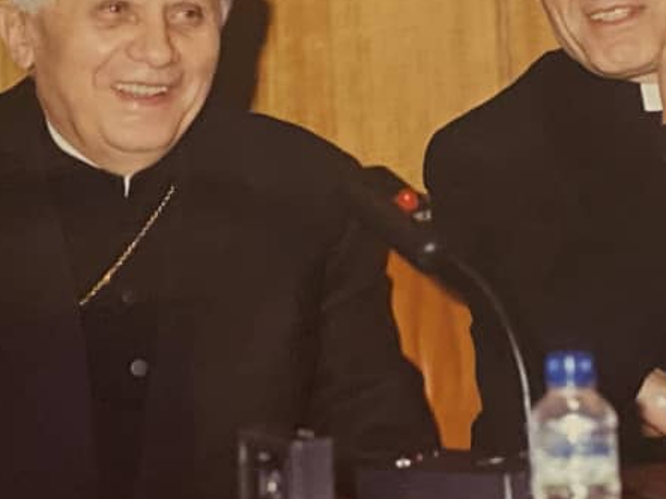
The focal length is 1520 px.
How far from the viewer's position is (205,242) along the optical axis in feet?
7.13

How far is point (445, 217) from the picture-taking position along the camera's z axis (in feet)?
7.25

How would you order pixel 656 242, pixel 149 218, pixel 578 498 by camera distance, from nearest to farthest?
1. pixel 578 498
2. pixel 656 242
3. pixel 149 218

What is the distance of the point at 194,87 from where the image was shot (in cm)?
214

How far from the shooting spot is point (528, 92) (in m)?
2.36

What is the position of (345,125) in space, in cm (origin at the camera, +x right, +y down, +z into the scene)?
(2, -21, 257)

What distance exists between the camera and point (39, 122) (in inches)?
87.4

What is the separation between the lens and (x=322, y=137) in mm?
2549

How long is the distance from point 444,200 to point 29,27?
65cm

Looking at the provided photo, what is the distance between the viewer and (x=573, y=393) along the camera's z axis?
106cm

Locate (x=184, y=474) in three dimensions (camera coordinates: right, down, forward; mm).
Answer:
(-200, 302, 2059)

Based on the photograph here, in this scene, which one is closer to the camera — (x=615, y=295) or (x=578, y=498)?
(x=578, y=498)

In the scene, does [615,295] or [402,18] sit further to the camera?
[402,18]

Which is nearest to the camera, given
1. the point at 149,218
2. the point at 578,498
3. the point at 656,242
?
the point at 578,498

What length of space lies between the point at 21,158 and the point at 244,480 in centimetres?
121

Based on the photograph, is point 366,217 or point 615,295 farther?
point 615,295

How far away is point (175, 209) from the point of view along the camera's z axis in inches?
86.1

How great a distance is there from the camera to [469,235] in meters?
2.20

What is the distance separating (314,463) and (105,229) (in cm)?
118

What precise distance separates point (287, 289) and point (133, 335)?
0.22 meters

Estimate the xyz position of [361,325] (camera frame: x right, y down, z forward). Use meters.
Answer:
(0.04, 0.11, 2.13)

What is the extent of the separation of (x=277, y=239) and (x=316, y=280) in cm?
9

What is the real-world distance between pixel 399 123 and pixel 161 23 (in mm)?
593
